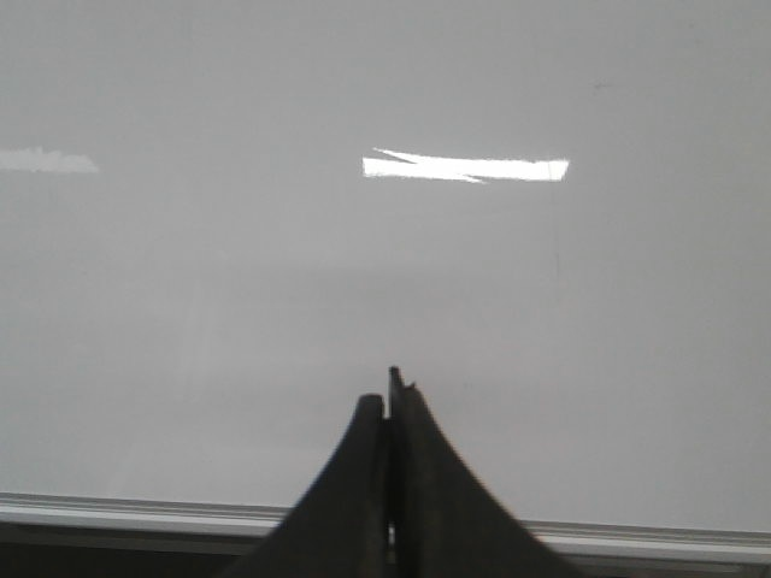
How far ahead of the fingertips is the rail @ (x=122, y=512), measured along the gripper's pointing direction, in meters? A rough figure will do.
Still 0.19 m.
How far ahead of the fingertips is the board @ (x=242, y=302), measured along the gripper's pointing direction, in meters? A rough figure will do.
Still 0.22 m.
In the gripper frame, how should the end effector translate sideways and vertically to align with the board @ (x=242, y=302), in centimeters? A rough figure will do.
Move 9 cm left and 7 cm down.
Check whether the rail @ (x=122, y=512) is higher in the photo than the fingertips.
No.
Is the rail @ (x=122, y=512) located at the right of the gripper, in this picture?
no
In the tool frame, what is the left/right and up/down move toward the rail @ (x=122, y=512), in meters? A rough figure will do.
The gripper should go 0.16 m left and 0.19 m down.
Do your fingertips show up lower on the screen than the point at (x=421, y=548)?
No.
